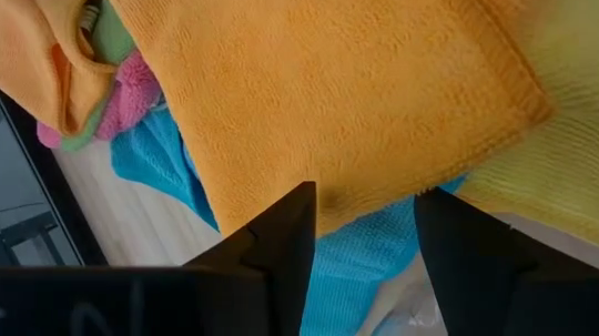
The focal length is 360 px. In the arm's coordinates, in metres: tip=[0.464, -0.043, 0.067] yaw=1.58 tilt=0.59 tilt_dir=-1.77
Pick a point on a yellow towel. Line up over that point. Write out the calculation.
Yellow towel: pixel (595, 176)
Spot straight below the gripper: (388, 191)
Gap right in the picture ≈ 0.056 m
Gap up in the picture ≈ 0.008 m
Picture right, in the arm's axes = (cos(yaw), sin(yaw)) = (cos(1.58), sin(1.58)) = (-0.009, 1.000)
Picture up, in the arm's axes = (-sin(yaw), cos(yaw)) = (-1.000, -0.009)
Move = gap right × picture right + gap up × picture up = 0.056 × (-0.009, 1.000) + 0.008 × (-1.000, -0.009) = (-0.009, 0.056) m
New position = tip + move = (0.464, -0.043) + (-0.009, 0.056) = (0.455, 0.013) m
Distance to move = √((-0.009)² + 0.056²) = 0.057 m
Lined up before the move (within 0.02 m)? 0.057 ≥ 0.02, so no
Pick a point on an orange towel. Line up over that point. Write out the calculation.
Orange towel: pixel (38, 53)
Spot straight below the gripper: (388, 191)
Gap right in the picture ≈ -0.241 m
Gap up in the picture ≈ 0.046 m
Picture right, in the arm's axes = (cos(yaw), sin(yaw)) = (cos(1.58), sin(1.58)) = (-0.009, 1.000)
Picture up, in the arm's axes = (-sin(yaw), cos(yaw)) = (-1.000, -0.009)
Move = gap right × picture right + gap up × picture up = -0.241 × (-0.009, 1.000) + 0.046 × (-1.000, -0.009) = (-0.044, -0.241) m
New position = tip + move = (0.464, -0.043) + (-0.044, -0.241) = (0.420, -0.284) m
Distance to move = √((-0.044)² + (-0.241)²) = 0.245 m
Lined up before the move (within 0.02 m)? 0.245 ≥ 0.02, so no
